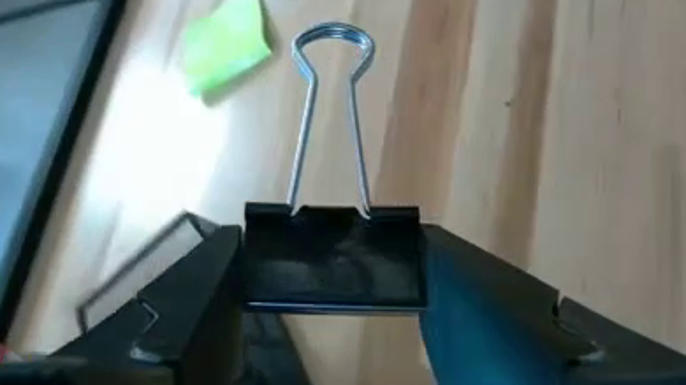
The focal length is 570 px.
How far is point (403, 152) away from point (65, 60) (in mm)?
2509

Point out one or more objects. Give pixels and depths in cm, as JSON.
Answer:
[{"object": "black binder clip", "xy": [335, 257], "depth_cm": 10.4}]

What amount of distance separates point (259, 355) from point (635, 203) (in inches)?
7.96

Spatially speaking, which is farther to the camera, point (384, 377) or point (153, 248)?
point (153, 248)

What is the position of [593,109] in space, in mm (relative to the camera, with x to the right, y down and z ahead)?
(118, -40, 280)

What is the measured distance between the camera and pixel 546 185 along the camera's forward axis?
279mm

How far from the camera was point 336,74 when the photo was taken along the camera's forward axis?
0.37 m

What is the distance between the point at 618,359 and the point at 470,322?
0.02 meters

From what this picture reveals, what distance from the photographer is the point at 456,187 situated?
30.2 cm

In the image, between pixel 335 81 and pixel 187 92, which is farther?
pixel 187 92

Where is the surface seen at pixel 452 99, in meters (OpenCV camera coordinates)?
(0.060, -0.052, 0.320)

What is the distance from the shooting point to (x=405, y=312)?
0.10 metres

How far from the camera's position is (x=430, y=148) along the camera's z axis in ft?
1.04

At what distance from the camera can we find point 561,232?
26.9cm

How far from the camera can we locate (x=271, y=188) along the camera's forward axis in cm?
36.6

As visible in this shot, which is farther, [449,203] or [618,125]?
[449,203]

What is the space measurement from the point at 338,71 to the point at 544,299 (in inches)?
12.09

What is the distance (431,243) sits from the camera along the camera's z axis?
100 millimetres
